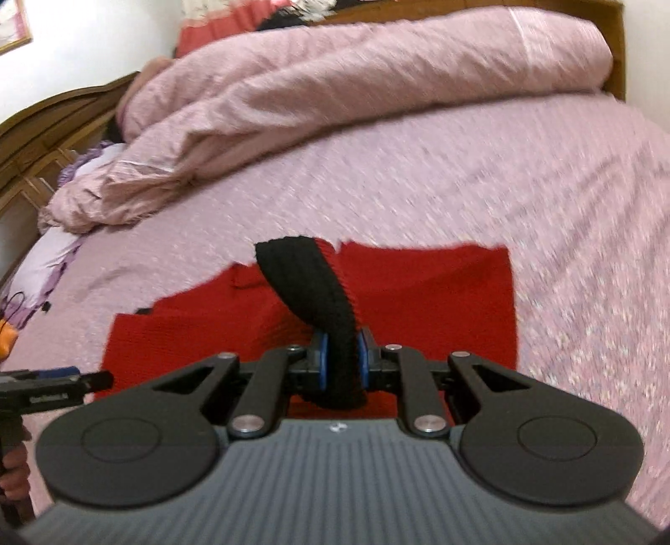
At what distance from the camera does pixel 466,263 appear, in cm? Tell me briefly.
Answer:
Depth: 24.0 centimeters.
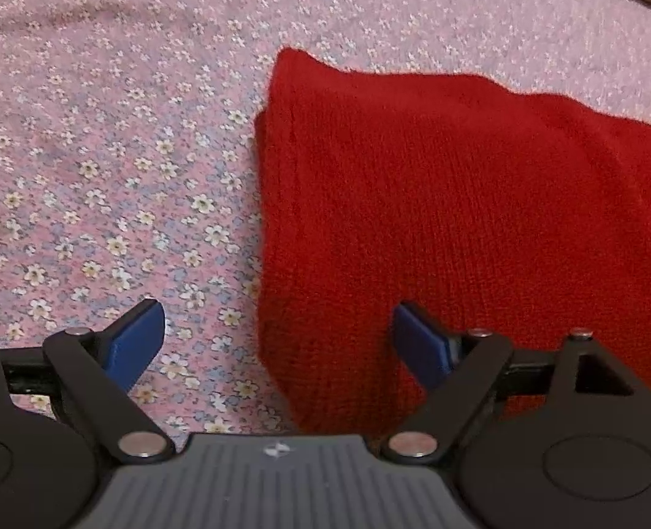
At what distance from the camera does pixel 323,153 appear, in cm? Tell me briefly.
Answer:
Depth: 18.6 centimeters.
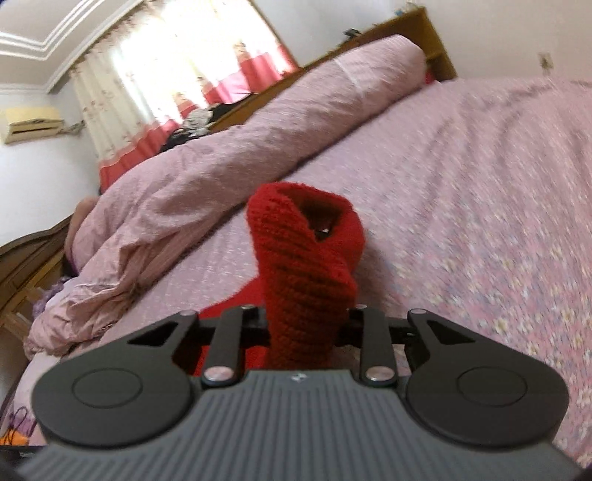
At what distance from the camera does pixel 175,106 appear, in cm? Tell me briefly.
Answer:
Depth: 239.6 centimeters.
